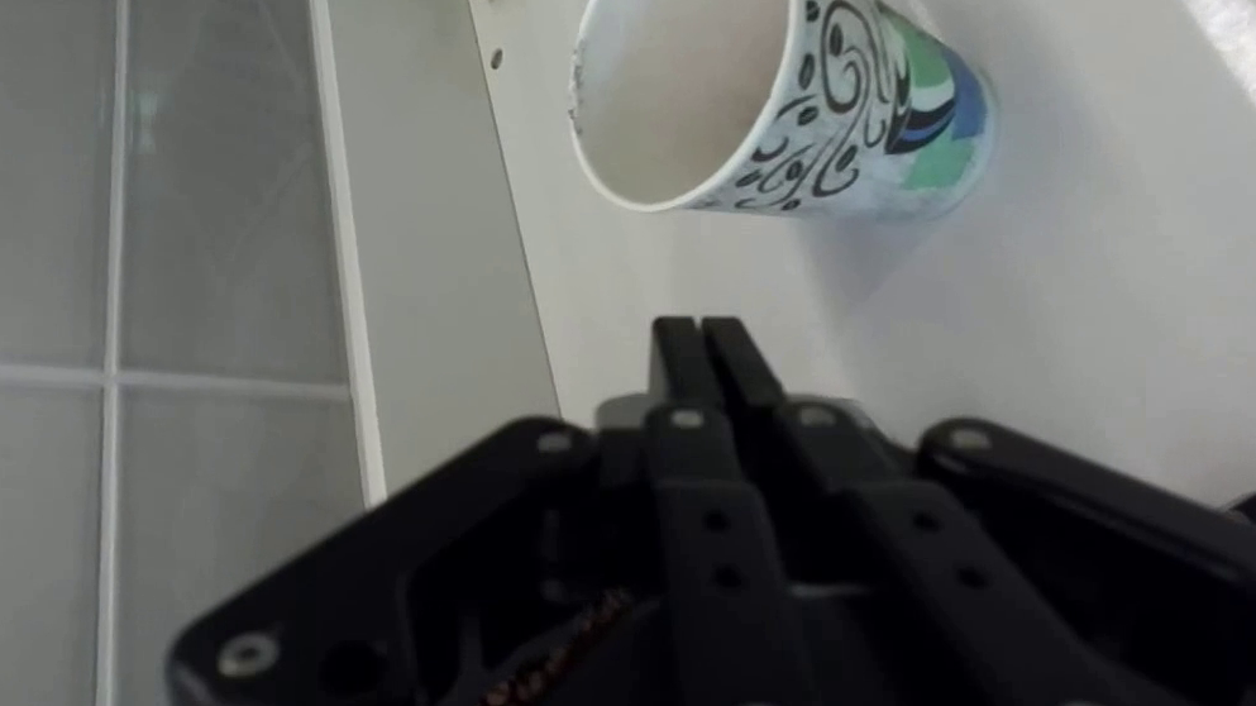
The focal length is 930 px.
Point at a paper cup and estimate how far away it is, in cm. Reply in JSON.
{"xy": [802, 136], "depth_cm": 23.3}
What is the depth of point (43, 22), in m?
0.417
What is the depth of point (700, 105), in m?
0.290
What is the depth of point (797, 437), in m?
0.123
